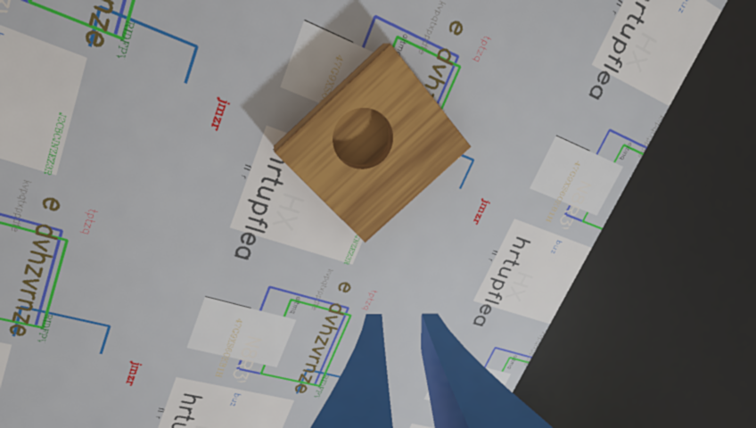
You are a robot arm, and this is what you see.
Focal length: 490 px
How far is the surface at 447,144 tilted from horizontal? ~0 deg
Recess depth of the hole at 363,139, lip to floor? ~1.0 cm
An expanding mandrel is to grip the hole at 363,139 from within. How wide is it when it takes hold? ~3.1 cm
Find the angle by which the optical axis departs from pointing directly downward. ~23 deg
